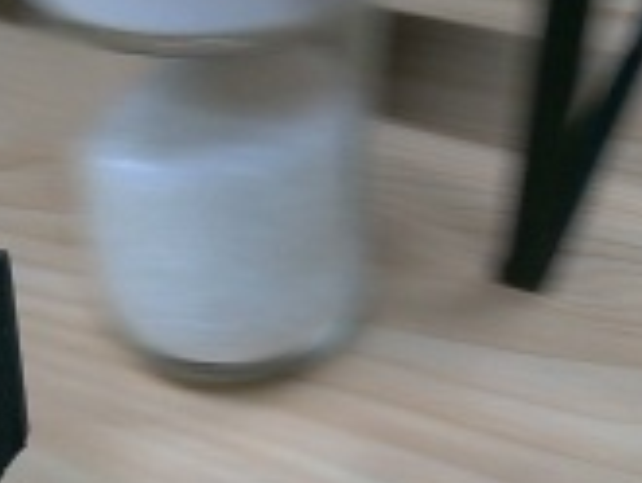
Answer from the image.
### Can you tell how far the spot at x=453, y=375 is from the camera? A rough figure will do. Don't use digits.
two hundred twenty-one millimetres

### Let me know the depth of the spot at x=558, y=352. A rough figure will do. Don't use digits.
two hundred twenty-eight millimetres

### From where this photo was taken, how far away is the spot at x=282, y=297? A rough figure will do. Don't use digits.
two hundred five millimetres

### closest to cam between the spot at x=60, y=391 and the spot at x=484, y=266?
the spot at x=60, y=391

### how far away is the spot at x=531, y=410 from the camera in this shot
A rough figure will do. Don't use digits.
two hundred eleven millimetres

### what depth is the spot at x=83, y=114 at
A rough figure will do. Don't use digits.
three hundred thirty-three millimetres

